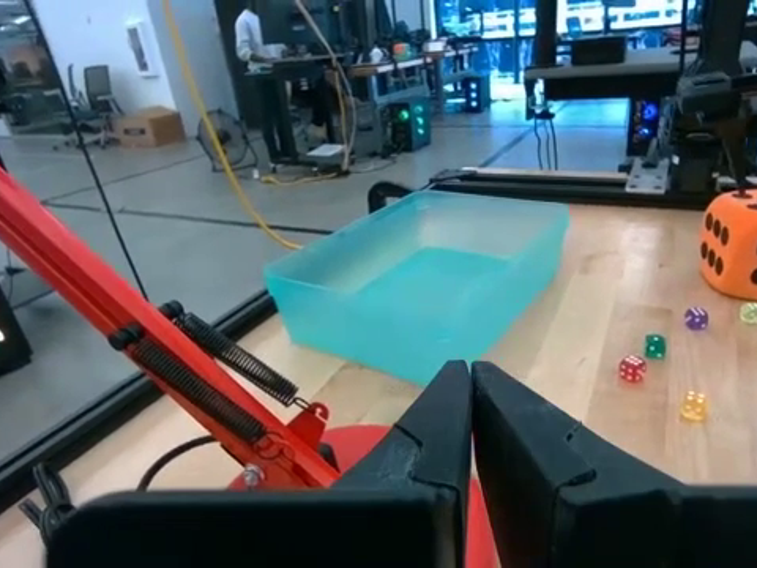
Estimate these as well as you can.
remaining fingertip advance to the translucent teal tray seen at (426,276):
0.42 meters.
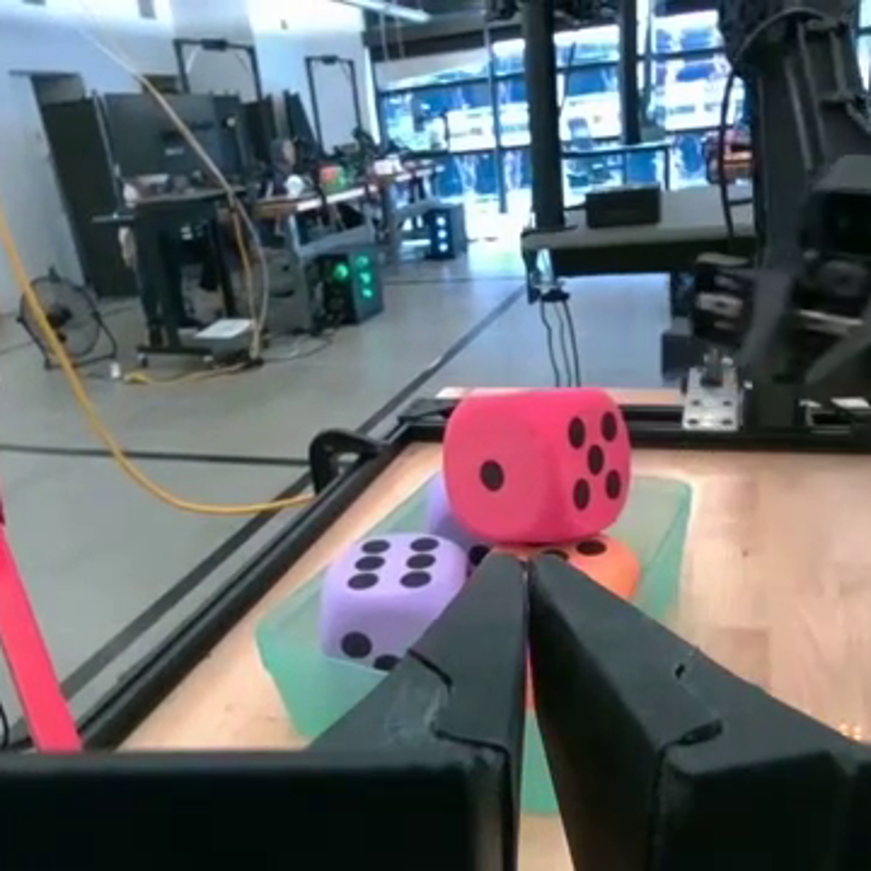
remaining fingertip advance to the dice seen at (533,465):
0.28 meters.
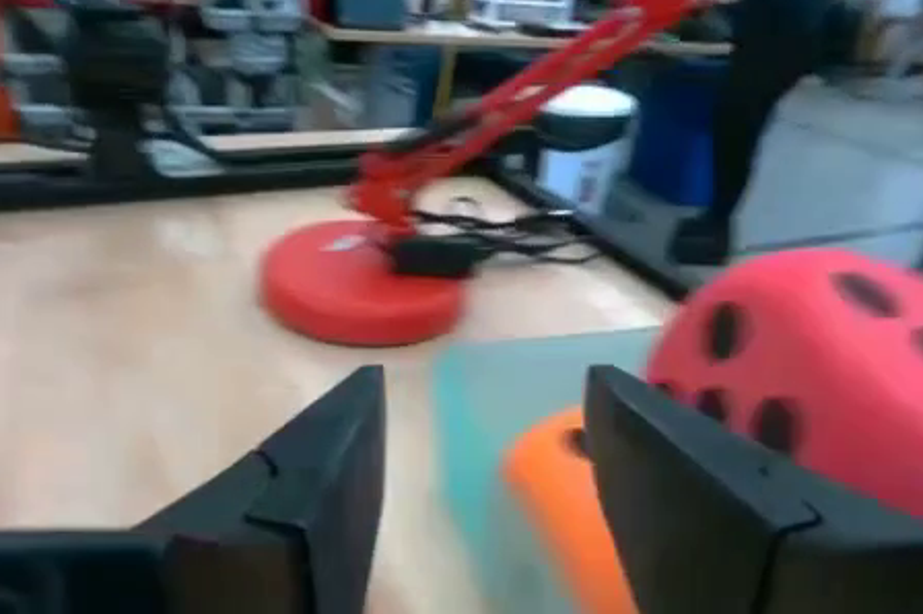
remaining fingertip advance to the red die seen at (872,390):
0.03 meters.
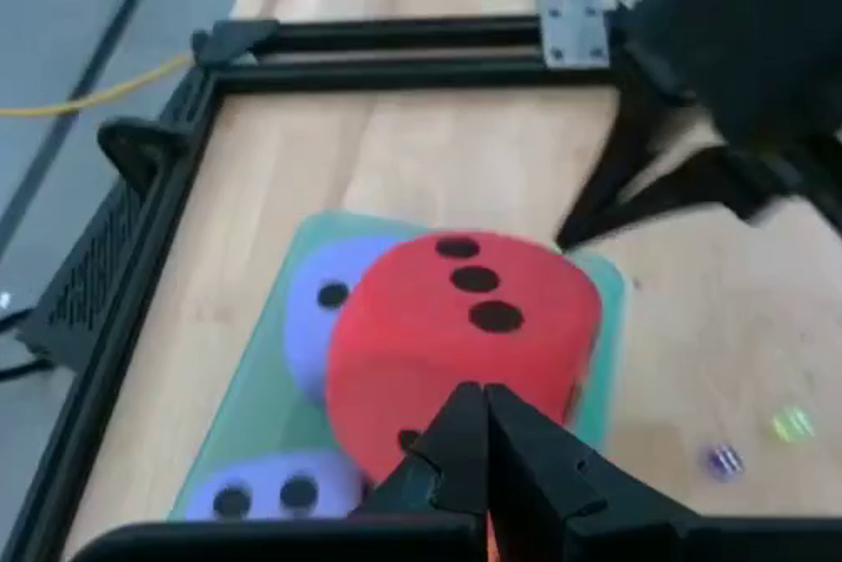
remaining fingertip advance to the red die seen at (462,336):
0.06 meters.
